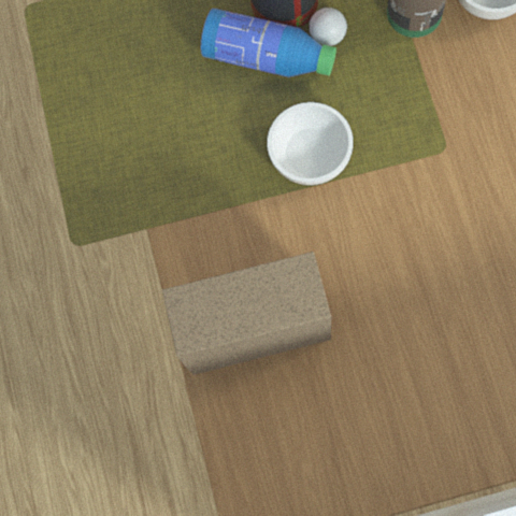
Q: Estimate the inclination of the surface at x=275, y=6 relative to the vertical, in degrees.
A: 0
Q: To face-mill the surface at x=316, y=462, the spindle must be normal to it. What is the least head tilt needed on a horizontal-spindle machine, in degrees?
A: 90
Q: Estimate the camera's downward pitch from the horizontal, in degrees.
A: 74
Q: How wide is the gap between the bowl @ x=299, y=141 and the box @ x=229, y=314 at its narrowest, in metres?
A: 0.10
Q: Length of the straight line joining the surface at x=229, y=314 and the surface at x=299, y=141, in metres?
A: 0.24
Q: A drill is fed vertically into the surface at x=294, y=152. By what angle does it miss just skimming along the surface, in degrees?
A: 90
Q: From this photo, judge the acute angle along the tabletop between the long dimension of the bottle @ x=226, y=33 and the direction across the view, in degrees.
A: 16
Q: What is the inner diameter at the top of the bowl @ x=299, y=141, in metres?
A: 0.08
